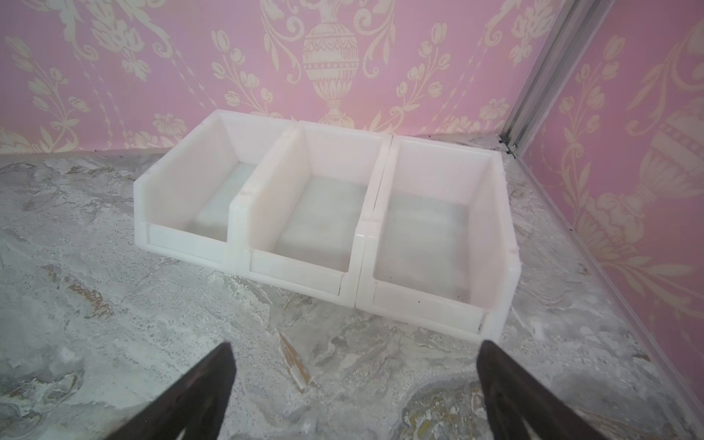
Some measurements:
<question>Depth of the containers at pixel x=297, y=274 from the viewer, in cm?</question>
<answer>22.8 cm</answer>
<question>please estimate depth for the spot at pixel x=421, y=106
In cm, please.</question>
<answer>42.0 cm</answer>
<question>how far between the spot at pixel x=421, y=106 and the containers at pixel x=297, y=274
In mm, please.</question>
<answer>338 mm</answer>
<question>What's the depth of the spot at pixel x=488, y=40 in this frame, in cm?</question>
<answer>35.1 cm</answer>
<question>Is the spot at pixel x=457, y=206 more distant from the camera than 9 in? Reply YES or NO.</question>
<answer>YES</answer>
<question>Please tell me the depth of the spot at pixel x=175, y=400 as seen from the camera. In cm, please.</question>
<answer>6.6 cm</answer>
